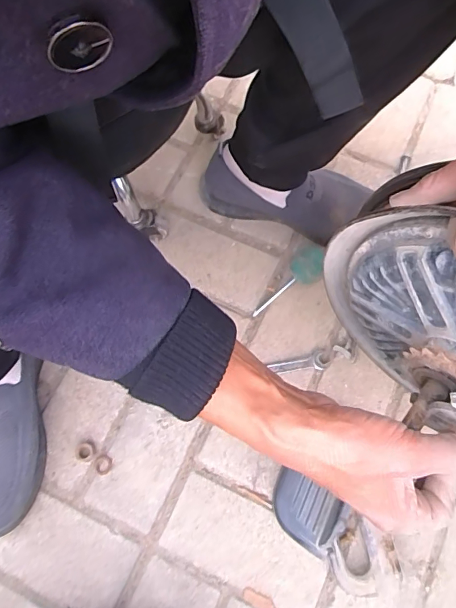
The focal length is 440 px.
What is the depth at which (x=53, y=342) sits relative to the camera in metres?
0.23

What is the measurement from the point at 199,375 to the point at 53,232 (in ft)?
0.36

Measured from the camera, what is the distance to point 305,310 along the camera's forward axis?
59.6cm

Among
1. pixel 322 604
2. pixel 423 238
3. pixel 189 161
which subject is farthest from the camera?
pixel 189 161

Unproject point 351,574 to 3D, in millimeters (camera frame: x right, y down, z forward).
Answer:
(134, 294, 480)

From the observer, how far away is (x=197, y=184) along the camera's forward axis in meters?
0.66

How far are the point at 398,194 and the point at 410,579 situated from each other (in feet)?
1.46

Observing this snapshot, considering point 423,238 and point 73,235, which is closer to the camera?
point 73,235

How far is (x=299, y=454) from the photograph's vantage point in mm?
254

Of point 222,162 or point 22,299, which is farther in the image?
point 222,162

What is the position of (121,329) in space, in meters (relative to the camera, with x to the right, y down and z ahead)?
(-0.057, 0.013, 0.236)

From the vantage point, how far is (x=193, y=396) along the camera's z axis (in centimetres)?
24.7

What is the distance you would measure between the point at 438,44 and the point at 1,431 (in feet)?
1.81

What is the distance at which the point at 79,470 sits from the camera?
526 mm

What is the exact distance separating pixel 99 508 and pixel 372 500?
1.197 feet

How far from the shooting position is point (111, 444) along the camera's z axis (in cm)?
53.7

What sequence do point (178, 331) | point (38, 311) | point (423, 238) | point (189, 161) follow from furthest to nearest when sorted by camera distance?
point (189, 161) > point (423, 238) > point (178, 331) > point (38, 311)

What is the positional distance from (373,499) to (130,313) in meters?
0.18

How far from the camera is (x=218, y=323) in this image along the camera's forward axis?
27.0cm

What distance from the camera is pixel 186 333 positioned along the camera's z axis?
25.1 centimetres

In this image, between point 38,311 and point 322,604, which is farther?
point 322,604

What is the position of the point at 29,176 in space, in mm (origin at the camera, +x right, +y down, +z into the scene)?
(-99, -64, 220)

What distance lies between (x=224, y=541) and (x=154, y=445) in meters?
0.14
